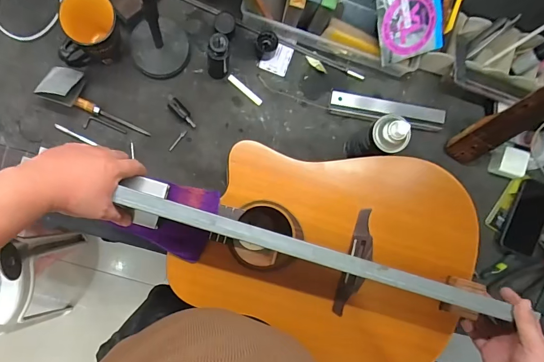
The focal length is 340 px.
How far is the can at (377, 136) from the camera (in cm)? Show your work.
Endpoints: (345, 143), (411, 137)
Real size ≈ 11.6 cm
Size in the image = √((411 − 345)² + (143 − 137)²) = 66 px
Distance from the camera = focal length × real size ÷ size in the image = 340 × 11.6 ÷ 66 = 59.8 cm
